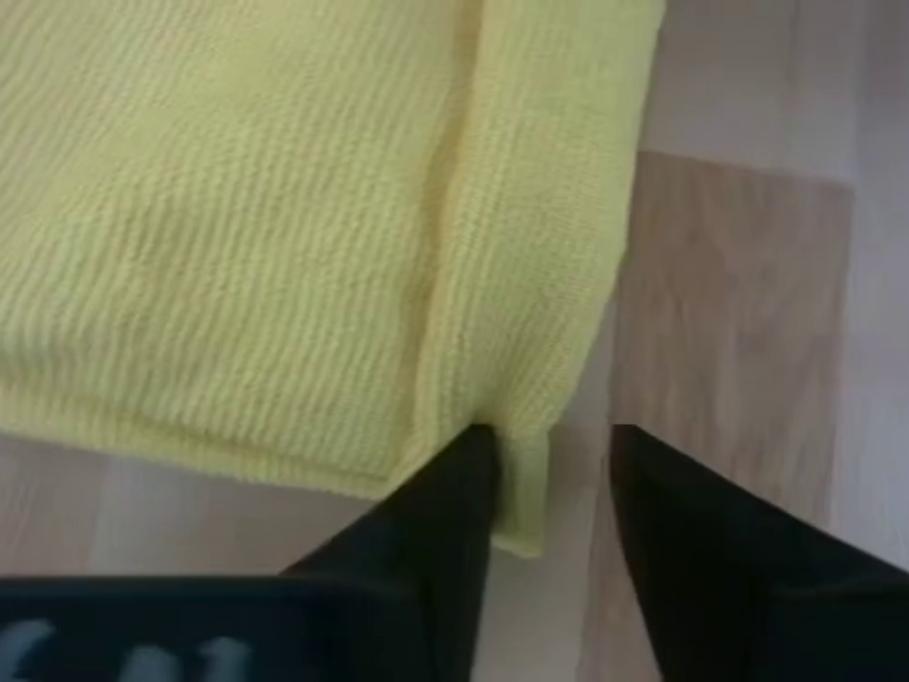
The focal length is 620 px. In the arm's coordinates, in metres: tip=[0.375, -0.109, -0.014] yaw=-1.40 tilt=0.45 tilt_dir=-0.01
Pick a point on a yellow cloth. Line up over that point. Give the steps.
Yellow cloth: at (252, 209)
Going straight down, the gripper lands at: (545, 453)
Offset right in the image ≈ -0.049 m
Offset up in the image ≈ 0.040 m
Image right, in the arm's axes = (cos(yaw), sin(yaw)) = (cos(-1.40), sin(-1.40)) = (0.170, -0.985)
Image up, in the arm's axes = (-sin(yaw), cos(yaw)) = (0.985, 0.170)
Move = offset right × image right + offset up × image up = -0.049 × (0.170, -0.985) + 0.040 × (0.985, 0.170) = (0.031, 0.055) m
Goal = tip + move = (0.375, -0.109) + (0.031, 0.055) = (0.406, -0.054) m
Distance to move = √(0.031² + 0.055²) = 0.063 m
Lined up to begin with (within 0.02 m)? 0.063 ≥ 0.02, so no
